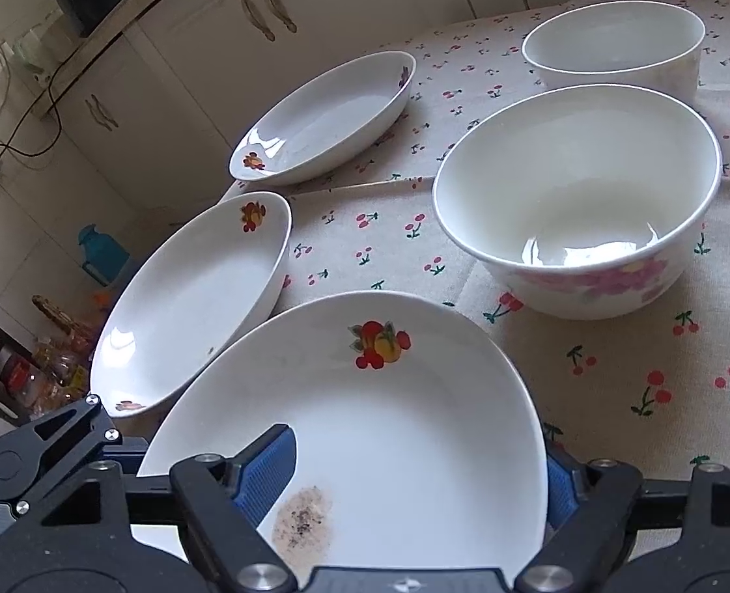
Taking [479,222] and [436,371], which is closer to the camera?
[436,371]

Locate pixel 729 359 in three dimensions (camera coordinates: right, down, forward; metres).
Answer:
(0.128, 0.021, 0.135)

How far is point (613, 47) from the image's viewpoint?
0.826 ft

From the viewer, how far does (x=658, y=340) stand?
15.6 cm

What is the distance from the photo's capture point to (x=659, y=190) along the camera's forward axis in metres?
0.175

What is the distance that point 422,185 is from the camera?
0.955ft

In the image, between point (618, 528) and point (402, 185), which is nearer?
point (618, 528)

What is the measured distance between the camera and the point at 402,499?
0.145 metres

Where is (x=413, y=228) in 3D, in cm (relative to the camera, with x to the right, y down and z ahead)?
(2.7, -3.8, 27.2)

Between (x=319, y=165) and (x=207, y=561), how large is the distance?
30.8 cm

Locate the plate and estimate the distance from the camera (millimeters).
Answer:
(372, 437), 165 millimeters

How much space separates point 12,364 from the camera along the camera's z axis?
1306 millimetres

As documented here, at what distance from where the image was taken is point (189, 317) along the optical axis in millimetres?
327

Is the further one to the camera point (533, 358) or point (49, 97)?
point (49, 97)

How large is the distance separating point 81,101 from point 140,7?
628mm

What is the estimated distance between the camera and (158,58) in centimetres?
101.3

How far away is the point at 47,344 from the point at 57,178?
0.613 m

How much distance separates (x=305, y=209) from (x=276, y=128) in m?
0.148
